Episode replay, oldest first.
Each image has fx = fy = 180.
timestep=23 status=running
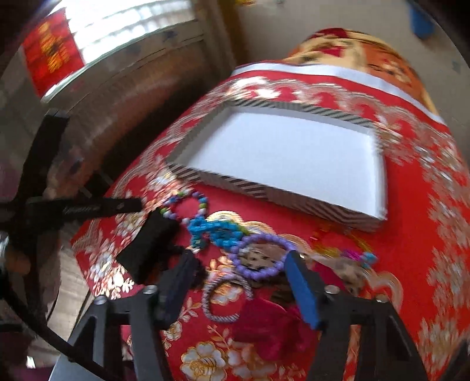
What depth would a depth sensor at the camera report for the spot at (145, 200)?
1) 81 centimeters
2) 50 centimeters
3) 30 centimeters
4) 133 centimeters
3)
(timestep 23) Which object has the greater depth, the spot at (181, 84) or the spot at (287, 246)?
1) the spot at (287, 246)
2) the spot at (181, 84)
2)
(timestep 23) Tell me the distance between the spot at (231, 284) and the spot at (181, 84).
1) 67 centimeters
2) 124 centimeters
1)
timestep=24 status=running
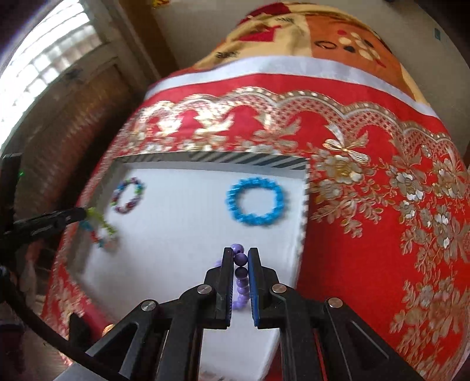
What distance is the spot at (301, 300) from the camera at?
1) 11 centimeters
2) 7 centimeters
2)
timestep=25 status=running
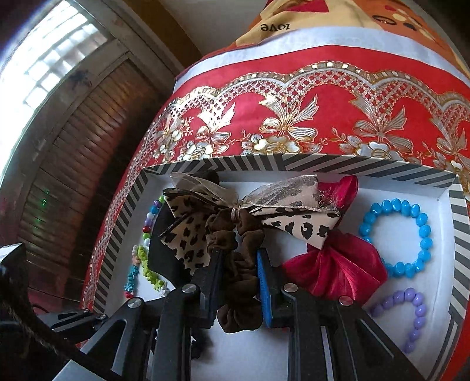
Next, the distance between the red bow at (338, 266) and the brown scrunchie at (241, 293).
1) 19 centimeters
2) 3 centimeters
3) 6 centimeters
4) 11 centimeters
3)
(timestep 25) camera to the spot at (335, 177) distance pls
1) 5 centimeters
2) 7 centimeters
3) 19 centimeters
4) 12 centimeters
4)
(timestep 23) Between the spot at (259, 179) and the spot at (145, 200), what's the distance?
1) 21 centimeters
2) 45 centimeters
1)
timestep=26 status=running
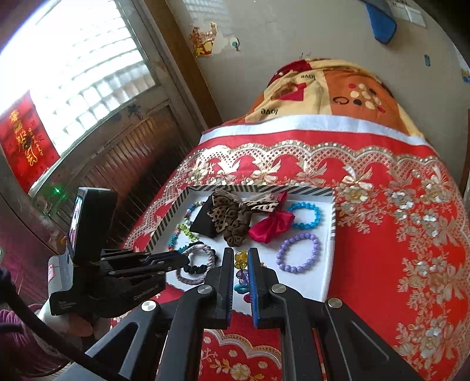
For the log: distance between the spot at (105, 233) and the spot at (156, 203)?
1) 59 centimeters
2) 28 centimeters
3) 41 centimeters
3)
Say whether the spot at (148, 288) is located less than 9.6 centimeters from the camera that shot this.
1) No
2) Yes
1)
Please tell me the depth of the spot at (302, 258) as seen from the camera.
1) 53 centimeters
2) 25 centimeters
2)
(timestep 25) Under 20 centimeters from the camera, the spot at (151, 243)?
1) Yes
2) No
1)
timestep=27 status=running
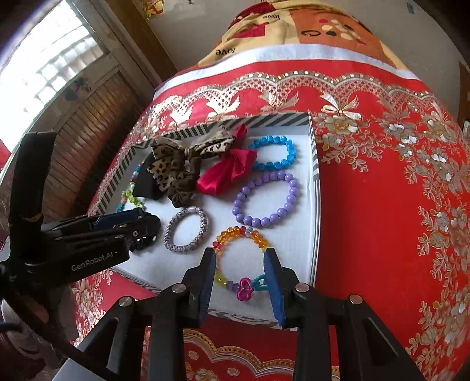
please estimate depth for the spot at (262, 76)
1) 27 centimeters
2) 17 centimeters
1)
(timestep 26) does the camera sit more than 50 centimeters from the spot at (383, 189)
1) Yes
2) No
2)
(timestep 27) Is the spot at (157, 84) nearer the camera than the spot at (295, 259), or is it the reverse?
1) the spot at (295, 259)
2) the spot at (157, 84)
1)
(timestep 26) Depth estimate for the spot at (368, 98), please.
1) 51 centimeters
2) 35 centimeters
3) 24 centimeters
2)
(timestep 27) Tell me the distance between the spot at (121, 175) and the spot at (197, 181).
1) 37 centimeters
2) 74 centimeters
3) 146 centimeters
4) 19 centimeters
4)
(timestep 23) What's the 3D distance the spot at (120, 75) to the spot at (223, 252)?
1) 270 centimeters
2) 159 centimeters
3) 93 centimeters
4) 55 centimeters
4)
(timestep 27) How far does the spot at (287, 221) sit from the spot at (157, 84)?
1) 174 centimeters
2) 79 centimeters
2)
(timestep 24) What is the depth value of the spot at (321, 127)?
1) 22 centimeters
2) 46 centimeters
1)
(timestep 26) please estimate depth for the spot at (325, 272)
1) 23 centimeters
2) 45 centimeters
1)
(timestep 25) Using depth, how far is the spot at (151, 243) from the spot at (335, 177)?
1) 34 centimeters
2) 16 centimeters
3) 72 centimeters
2)
